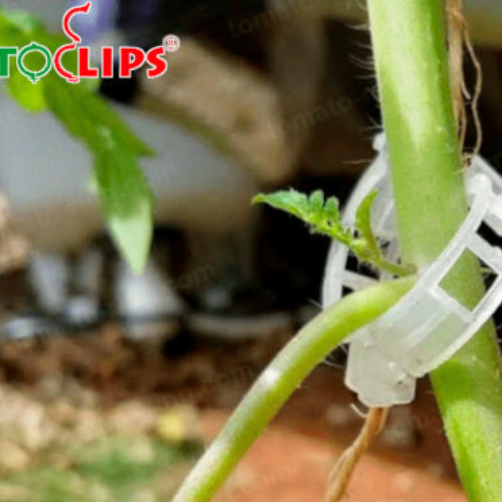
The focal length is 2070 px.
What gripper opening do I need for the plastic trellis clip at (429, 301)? about 2.3cm
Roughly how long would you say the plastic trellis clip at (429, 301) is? about 3.3cm
